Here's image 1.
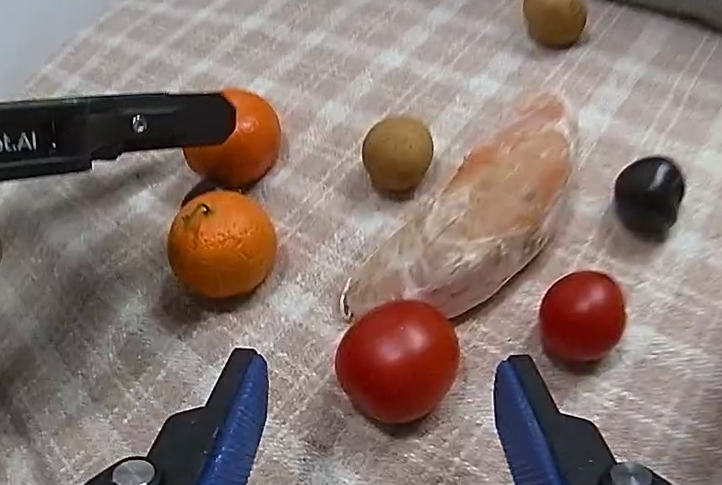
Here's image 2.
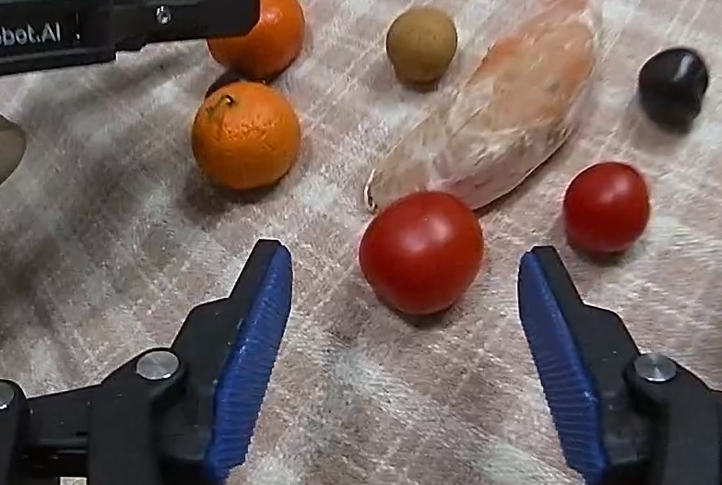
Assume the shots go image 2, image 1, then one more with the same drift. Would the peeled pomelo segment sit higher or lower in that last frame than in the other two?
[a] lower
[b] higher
a
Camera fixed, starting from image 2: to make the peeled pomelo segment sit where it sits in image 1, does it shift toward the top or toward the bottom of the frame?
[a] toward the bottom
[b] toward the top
a
